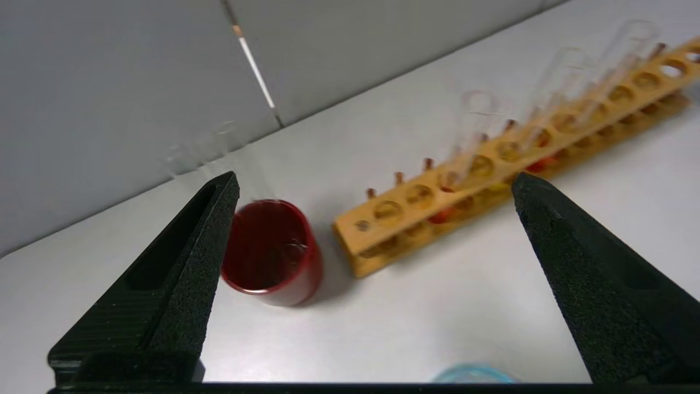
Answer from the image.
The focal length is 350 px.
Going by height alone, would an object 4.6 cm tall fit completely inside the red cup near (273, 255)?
yes

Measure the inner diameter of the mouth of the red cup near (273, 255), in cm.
7.4 cm

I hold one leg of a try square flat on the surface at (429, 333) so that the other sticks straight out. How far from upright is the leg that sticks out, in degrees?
0 degrees

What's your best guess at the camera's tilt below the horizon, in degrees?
62 degrees

